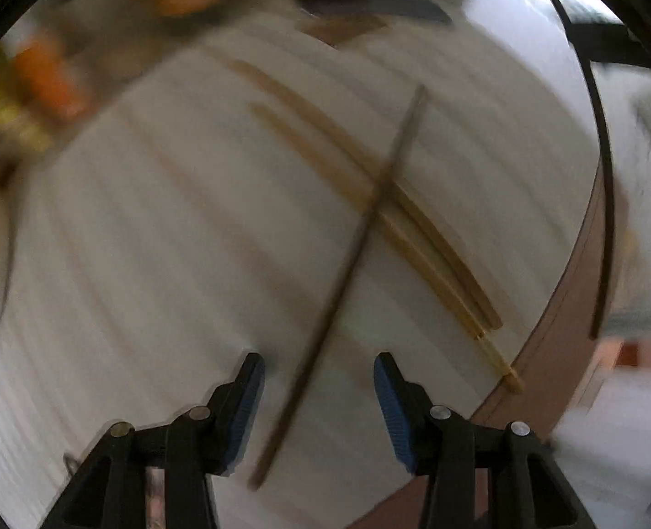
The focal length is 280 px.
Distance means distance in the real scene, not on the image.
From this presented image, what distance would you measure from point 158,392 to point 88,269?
0.266 feet

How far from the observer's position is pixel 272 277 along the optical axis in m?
0.127

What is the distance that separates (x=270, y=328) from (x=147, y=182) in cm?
10.6

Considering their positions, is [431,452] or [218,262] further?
[218,262]

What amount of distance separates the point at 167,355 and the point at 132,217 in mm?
76

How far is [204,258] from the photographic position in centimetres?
12.5

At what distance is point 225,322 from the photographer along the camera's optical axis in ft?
0.396

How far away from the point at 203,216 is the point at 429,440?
5.24 inches

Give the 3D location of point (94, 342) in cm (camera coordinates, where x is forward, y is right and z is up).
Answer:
(11.0, -12.7, -4.0)

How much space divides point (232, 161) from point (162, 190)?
0.041 meters

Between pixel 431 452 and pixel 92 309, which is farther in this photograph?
pixel 92 309

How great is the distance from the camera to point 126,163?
0.129 meters

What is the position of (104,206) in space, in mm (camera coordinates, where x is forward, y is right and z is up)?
(123, -129, 37)

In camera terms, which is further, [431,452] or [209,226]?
[209,226]

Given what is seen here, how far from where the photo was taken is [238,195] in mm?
132

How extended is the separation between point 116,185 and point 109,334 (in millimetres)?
86

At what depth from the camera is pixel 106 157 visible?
0.129 m

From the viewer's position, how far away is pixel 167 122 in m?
0.137

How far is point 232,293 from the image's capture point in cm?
12.3

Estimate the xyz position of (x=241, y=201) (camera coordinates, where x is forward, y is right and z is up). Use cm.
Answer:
(13.2, -4.1, 3.1)

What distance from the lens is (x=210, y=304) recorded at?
12.1cm
